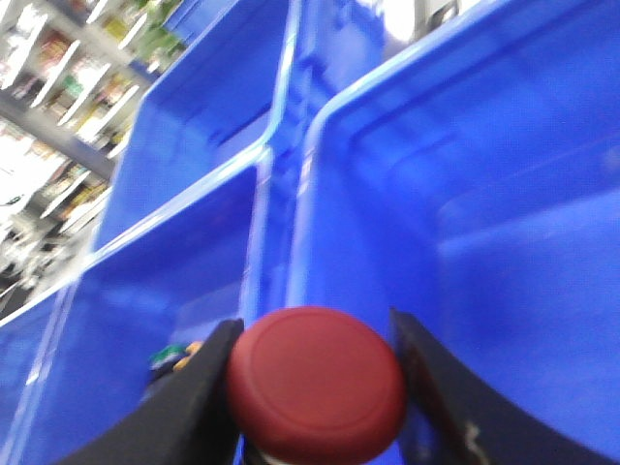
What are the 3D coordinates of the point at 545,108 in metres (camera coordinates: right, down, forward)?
(0.161, -0.079, 0.332)

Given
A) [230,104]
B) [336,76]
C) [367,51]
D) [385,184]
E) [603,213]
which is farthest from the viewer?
[230,104]

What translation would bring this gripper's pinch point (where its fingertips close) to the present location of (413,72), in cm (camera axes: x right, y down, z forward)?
(6.5, -13.1, 19.7)

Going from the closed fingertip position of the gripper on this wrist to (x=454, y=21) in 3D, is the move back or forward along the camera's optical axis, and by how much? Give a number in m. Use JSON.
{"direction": "forward", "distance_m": 0.171}

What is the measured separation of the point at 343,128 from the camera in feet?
1.196

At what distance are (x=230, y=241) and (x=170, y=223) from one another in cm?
7.0

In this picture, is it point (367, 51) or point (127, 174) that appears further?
point (127, 174)

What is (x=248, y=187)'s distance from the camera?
0.449 meters

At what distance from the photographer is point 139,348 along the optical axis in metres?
0.685

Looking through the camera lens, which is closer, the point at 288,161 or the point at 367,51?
the point at 288,161

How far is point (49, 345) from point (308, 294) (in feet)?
1.619

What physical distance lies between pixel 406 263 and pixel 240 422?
30.5 centimetres

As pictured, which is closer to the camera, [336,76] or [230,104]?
[336,76]

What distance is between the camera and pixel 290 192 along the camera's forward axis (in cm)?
40.0

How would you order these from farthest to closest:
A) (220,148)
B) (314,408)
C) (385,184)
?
1. (220,148)
2. (385,184)
3. (314,408)

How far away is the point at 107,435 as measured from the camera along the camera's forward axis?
0.230ft

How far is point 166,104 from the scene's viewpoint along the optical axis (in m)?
0.831

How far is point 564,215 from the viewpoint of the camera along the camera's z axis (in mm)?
355

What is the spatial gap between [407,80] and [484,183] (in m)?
0.139

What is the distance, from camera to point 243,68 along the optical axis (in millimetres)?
745

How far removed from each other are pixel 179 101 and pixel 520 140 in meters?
0.618

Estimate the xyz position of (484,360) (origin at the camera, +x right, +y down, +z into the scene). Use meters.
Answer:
(0.127, 0.103, 0.355)

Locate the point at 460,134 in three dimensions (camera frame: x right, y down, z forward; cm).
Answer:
(11.1, -6.7, 36.1)

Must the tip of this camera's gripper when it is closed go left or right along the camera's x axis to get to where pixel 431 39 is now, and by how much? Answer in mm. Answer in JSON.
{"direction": "right", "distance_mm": 73}

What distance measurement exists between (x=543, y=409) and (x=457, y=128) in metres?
0.202

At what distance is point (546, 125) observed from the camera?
1.136 feet

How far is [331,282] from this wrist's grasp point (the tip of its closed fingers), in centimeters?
19.8
